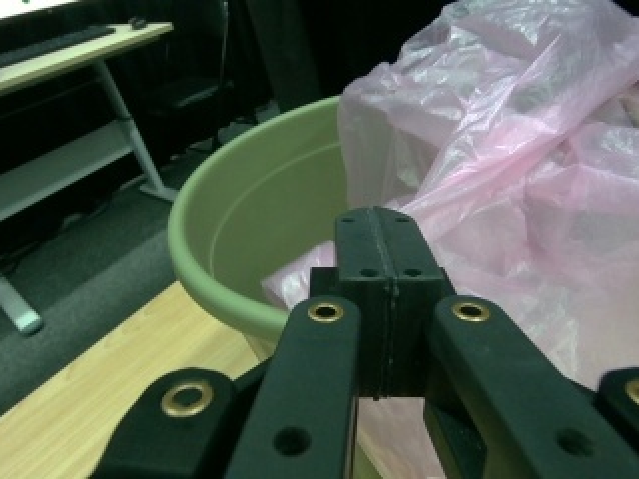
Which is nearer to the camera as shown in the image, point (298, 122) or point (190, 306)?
point (298, 122)

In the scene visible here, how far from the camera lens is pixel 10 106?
1.69 meters

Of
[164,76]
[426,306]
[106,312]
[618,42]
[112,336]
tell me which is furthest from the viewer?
[164,76]

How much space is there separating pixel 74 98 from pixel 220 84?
0.60 metres

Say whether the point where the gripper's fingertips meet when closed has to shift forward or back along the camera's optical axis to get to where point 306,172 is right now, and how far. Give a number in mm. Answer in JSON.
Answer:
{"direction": "forward", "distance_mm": 193}

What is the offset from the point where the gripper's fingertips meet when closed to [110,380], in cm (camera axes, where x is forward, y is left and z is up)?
(28.5, 20.2, -12.0)

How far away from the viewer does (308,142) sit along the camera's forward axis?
0.982ft

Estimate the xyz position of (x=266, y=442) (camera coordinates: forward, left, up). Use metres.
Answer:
(0.050, 0.006, -0.023)

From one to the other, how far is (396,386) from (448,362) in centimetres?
2.2

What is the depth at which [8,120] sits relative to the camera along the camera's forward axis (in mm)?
1698

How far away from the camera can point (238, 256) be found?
0.26 meters

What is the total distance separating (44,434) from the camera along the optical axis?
365 mm

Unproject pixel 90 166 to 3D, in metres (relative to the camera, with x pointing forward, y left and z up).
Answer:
(1.887, 0.975, 0.312)

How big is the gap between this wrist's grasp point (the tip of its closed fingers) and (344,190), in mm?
214

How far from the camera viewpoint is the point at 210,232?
236mm

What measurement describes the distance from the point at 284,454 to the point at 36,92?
2115 mm

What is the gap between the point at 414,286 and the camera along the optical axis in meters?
0.08

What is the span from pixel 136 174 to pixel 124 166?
74 millimetres

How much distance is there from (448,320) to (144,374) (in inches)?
15.18

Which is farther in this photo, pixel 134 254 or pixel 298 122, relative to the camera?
pixel 134 254

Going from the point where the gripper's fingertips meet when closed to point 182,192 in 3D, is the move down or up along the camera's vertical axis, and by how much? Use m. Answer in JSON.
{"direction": "up", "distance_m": 0.032}

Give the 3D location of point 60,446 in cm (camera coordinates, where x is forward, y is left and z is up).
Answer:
(35.2, 20.6, -16.5)

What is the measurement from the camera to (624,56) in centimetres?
18.8

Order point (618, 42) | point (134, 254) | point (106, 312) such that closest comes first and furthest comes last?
point (618, 42) < point (106, 312) < point (134, 254)

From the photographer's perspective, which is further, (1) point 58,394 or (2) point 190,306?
(2) point 190,306

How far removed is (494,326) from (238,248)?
207 millimetres

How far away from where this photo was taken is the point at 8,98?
168.2cm
